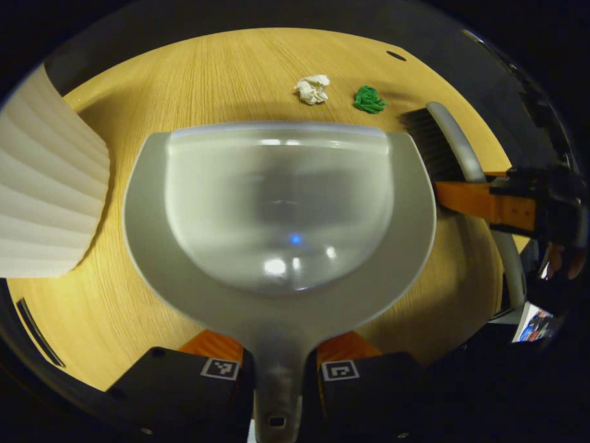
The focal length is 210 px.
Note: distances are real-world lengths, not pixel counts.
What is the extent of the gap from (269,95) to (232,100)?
0.219ft

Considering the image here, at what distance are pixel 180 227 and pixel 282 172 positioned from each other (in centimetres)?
9.9

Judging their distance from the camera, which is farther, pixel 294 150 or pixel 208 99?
pixel 208 99

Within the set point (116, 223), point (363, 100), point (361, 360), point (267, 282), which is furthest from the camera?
point (363, 100)

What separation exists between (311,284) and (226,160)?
13.3cm

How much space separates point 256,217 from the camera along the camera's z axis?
0.160 metres

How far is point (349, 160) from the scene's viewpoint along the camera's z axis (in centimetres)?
16.6

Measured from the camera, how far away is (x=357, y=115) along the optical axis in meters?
0.312

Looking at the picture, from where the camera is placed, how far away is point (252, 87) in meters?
0.300

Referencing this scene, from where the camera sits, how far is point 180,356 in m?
0.061

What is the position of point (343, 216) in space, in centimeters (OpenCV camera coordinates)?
(3.9, -0.4, 16.4)

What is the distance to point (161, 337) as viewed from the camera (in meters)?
0.191

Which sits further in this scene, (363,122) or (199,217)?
(363,122)

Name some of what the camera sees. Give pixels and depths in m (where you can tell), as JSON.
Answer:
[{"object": "white ribbed bin", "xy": [34, 188]}, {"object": "dustpan", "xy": [278, 207], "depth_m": 0.162}]

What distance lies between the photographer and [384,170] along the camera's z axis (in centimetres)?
16.8

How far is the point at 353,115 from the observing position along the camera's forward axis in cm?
31.2

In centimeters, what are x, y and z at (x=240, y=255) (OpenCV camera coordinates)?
(-4.2, 3.0, 15.3)

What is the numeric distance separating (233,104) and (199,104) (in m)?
0.064
